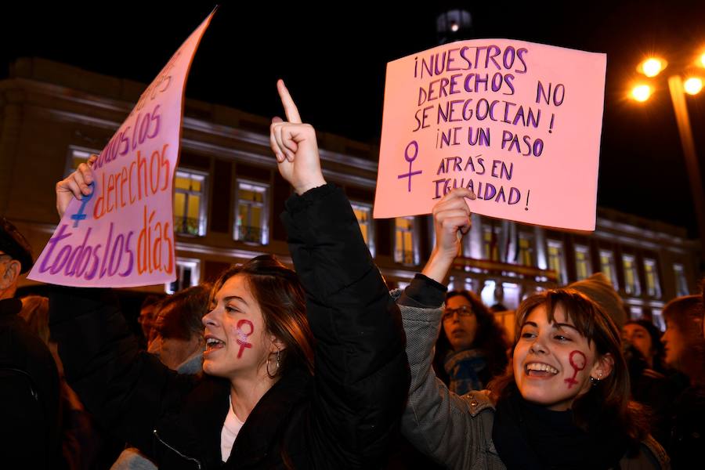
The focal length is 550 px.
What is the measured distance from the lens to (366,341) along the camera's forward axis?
52.7 inches

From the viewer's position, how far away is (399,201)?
7.13ft

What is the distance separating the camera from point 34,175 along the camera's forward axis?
14.7 m

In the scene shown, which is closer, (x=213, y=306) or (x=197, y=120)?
(x=213, y=306)

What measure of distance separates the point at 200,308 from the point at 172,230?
1597mm

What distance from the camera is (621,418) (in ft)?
7.21

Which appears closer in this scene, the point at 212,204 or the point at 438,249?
the point at 438,249

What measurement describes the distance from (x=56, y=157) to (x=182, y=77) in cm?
1553

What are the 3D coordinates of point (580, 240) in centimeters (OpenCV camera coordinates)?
(1143, 29, 2755)

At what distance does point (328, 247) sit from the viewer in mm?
1342

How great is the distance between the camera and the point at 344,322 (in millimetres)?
1336

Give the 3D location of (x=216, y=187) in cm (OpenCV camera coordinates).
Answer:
(-437, -152, 1769)

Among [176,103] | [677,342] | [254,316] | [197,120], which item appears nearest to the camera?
[176,103]

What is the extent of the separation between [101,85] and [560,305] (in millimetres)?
16849

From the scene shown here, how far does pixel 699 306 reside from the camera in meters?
2.89

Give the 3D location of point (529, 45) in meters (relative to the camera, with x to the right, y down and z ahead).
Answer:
(0.71, -0.77, 2.22)

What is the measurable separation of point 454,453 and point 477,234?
2207 cm

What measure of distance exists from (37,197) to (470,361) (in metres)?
14.3

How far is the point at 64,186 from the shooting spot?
2086mm

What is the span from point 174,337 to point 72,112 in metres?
14.9

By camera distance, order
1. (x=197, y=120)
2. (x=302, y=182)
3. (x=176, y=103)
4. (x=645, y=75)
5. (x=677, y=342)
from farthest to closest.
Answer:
(x=197, y=120), (x=645, y=75), (x=677, y=342), (x=176, y=103), (x=302, y=182)

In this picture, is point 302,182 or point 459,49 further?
point 459,49

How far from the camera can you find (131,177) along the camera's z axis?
184 centimetres
